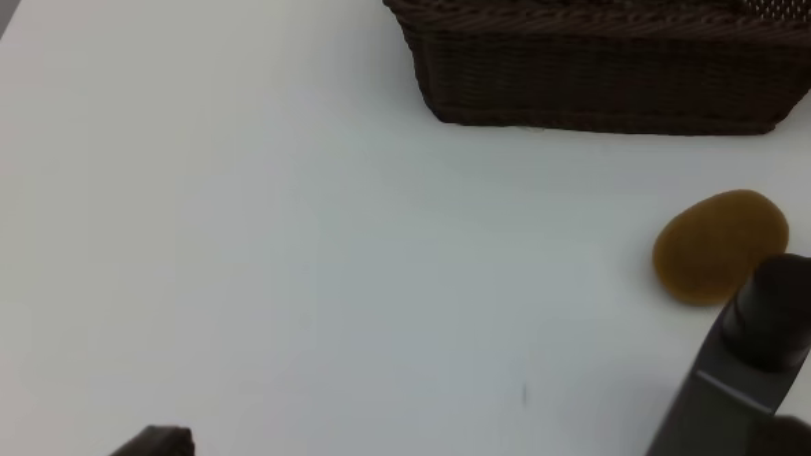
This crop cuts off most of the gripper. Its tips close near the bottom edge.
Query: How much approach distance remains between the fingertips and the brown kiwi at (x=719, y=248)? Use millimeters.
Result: Approx. 340 millimeters
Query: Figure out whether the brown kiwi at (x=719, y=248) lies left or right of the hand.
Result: Right
